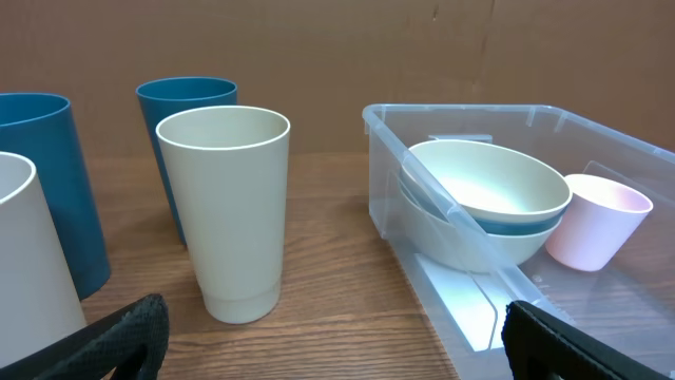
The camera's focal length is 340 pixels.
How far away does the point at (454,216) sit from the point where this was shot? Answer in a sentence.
The distance from the camera to the point at (454,216) is 207 millimetres.

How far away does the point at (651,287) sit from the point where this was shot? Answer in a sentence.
The distance from the camera to the point at (651,287) is 350 millimetres.

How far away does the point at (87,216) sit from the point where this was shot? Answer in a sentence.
The distance from the camera to the point at (87,216) is 286 millimetres.

